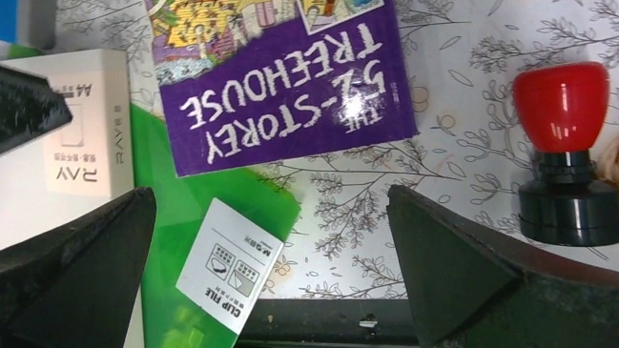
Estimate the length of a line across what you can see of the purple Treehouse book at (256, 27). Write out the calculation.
Actual size ~ 12.7 cm
Edges: (153, 46), (391, 4)
Size in the image = sqrt((391 - 153)**2 + (46 - 4)**2) = 242 px
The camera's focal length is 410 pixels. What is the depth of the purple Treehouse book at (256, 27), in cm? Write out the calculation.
Distance from the camera = focal length * actual size / size in the image = 410 * 12.7 / 242 = 21.5 cm
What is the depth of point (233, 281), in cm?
25.3
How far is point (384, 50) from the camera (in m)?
0.198
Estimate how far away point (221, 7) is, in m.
0.217
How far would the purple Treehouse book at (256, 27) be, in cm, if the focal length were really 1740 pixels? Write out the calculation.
Distance from the camera = focal length * actual size / size in the image = 1740 * 12.7 / 242 = 91.3 cm
